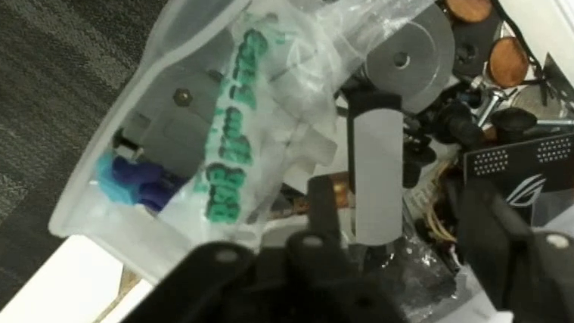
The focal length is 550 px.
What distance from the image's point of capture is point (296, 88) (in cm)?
18.8

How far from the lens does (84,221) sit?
0.167 meters

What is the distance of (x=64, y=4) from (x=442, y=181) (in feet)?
3.133

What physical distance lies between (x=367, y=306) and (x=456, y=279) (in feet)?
0.430

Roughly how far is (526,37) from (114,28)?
3.086 feet

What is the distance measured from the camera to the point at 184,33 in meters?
0.153

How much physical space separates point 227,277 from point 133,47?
1.004m

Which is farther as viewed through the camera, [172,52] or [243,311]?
[172,52]

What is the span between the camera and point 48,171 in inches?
43.00

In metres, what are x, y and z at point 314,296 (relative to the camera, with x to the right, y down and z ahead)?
(0.005, 0.025, 0.100)

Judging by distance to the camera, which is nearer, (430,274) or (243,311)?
(243,311)

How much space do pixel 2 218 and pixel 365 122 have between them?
1111 mm

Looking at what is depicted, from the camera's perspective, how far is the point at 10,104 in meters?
1.041

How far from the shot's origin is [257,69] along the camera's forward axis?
6.97 inches

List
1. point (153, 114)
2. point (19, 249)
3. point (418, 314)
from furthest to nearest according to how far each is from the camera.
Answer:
point (19, 249) → point (418, 314) → point (153, 114)

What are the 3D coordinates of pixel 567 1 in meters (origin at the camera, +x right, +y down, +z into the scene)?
(0.086, -0.049, 0.170)

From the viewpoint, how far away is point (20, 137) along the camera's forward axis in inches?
41.84

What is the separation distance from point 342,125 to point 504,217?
0.248 ft

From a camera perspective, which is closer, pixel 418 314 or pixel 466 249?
pixel 466 249

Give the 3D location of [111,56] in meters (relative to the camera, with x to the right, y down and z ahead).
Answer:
(-0.324, -0.194, 1.046)

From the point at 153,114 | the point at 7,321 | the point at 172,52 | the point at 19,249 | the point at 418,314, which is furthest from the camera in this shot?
the point at 19,249

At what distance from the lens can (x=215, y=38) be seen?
17.0 cm

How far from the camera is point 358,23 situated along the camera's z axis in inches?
7.21
